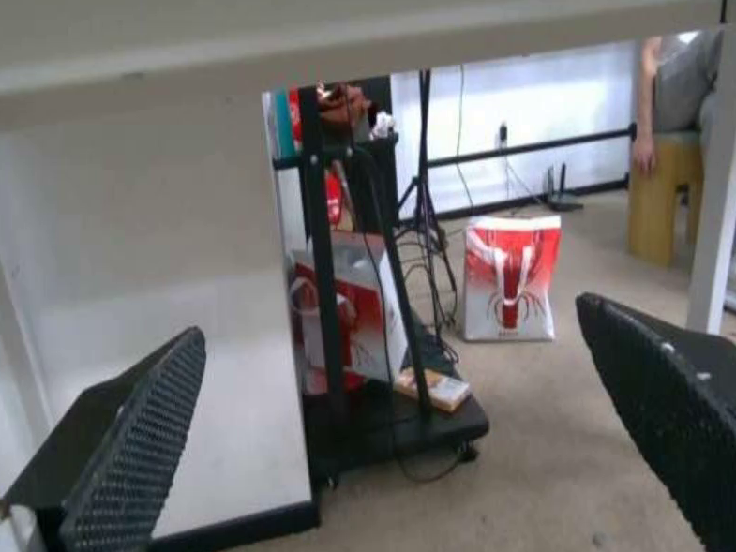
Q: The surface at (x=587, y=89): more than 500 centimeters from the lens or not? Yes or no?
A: no
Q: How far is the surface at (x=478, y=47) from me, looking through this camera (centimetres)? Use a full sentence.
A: From where the picture was taken, the surface at (x=478, y=47) is about 68 centimeters away.
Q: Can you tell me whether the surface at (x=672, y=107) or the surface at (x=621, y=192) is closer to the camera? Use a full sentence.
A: Of the two, the surface at (x=672, y=107) and the surface at (x=621, y=192), the one nearest the camera is the surface at (x=672, y=107).
